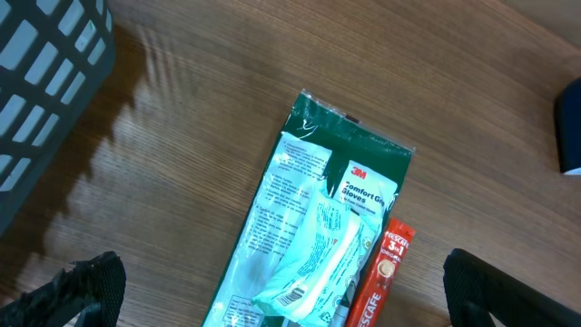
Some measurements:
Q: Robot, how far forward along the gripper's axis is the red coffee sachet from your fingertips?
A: 14.2 centimeters
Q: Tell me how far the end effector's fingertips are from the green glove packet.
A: 16.1 centimeters
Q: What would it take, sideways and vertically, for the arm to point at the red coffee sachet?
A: Right 9.1 centimeters, down 15.9 centimeters
